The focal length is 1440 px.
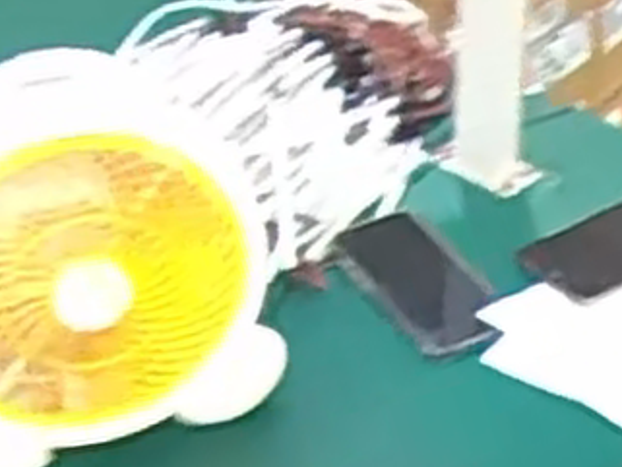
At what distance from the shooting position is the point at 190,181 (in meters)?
0.86

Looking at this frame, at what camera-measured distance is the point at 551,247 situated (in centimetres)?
106.1

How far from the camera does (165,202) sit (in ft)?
2.82

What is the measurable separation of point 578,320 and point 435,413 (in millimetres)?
131

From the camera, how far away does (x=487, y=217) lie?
3.597 feet

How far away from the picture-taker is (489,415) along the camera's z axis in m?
0.93

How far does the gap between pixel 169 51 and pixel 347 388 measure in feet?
1.25

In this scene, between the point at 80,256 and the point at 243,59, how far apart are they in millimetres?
365

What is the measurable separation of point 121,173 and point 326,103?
34.3cm

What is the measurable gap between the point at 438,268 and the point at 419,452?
0.586ft

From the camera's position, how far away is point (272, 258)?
1.03m

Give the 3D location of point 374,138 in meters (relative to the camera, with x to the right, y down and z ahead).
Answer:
(0.050, -0.075, 1.140)

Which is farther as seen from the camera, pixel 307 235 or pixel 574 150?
pixel 574 150

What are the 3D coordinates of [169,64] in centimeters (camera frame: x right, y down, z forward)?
(-11.1, -13.3, 116.5)

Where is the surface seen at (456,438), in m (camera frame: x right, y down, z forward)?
(0.093, 0.131, 0.918)

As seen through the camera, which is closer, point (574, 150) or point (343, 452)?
point (343, 452)

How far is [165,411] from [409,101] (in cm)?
39.9

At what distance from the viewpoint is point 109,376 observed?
2.885 feet

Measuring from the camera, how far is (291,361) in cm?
95.7

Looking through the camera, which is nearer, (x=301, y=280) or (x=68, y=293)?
(x=68, y=293)

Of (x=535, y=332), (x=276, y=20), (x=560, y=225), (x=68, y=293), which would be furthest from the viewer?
(x=276, y=20)

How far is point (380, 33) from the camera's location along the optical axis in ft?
4.12

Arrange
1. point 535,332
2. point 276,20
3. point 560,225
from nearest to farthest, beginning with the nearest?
point 535,332, point 560,225, point 276,20
